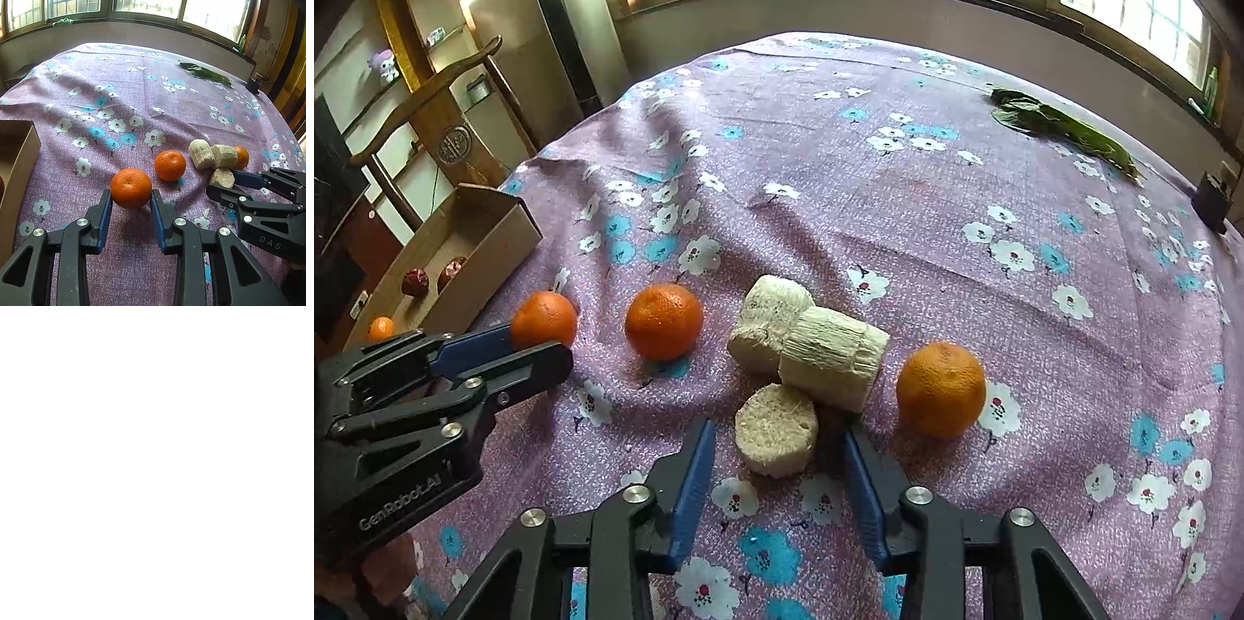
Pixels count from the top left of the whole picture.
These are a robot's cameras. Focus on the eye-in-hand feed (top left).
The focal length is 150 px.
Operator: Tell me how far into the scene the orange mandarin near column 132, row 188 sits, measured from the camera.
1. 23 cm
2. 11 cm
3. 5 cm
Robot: 2. 11 cm
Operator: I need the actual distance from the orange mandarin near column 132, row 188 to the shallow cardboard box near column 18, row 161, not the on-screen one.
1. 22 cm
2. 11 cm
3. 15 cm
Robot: 2. 11 cm
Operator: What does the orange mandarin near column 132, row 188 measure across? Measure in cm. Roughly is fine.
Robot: 3 cm
